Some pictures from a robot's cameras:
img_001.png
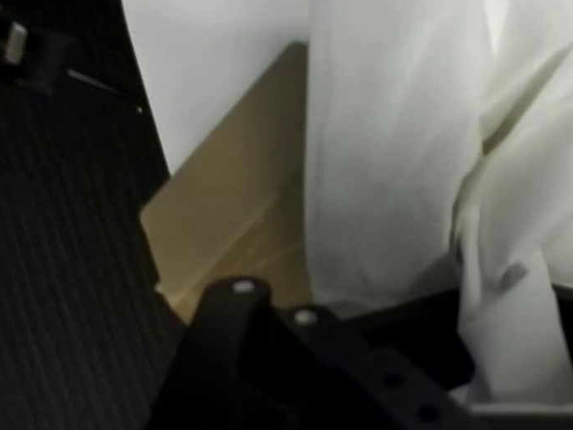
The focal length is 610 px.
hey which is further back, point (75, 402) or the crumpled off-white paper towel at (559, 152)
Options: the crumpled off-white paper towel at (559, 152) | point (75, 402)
point (75, 402)

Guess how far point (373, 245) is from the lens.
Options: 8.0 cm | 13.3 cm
13.3 cm

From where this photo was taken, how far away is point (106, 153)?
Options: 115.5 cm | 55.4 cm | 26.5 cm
115.5 cm

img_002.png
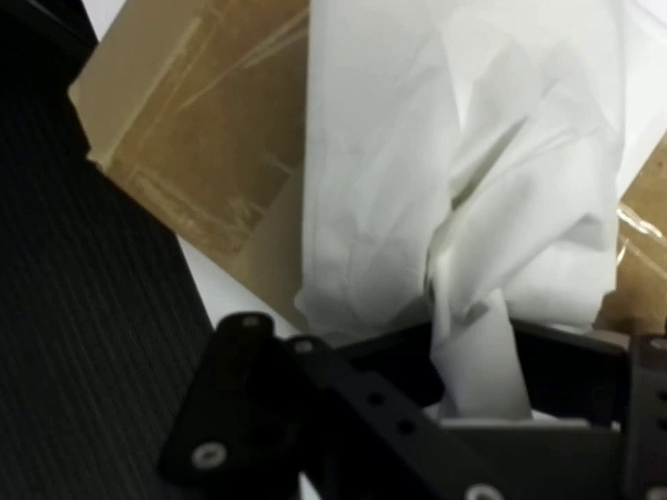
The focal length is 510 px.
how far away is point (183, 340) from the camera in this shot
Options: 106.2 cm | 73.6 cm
106.2 cm

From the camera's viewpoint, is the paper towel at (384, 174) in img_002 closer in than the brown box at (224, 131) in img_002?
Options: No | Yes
Yes

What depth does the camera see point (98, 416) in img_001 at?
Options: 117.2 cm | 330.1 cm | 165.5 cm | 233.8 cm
117.2 cm

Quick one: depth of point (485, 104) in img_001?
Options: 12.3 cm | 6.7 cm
12.3 cm

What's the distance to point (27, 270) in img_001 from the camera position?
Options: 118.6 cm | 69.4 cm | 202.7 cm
118.6 cm

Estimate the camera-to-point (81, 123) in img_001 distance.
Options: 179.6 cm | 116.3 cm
116.3 cm

